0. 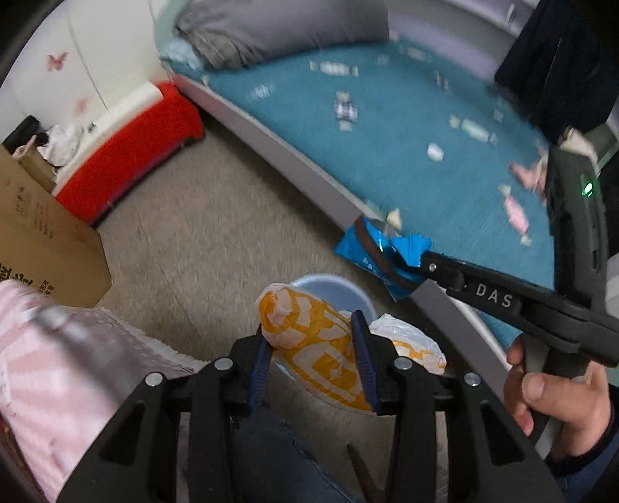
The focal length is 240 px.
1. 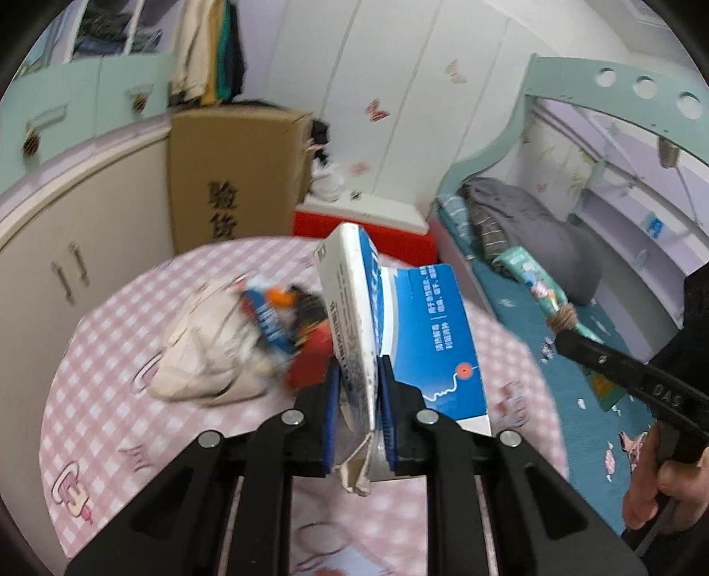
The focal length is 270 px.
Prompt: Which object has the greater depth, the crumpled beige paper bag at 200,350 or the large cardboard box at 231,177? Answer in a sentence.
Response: The large cardboard box is farther.

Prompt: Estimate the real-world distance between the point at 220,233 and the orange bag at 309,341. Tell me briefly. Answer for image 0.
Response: About 845 mm.

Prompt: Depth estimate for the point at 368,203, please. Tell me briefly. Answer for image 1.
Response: Approximately 1407 mm.

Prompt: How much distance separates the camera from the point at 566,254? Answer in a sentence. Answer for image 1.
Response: It's about 1033 mm away.

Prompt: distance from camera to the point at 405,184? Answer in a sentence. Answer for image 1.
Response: It's about 1494 mm away.

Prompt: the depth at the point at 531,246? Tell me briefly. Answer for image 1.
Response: 1020 mm from the camera.

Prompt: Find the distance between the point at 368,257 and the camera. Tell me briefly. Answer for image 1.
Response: Around 126 mm.

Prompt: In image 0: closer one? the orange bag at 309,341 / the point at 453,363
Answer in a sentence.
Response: Pretty sure it's the orange bag at 309,341.

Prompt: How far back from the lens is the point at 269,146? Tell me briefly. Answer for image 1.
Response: 682 mm.

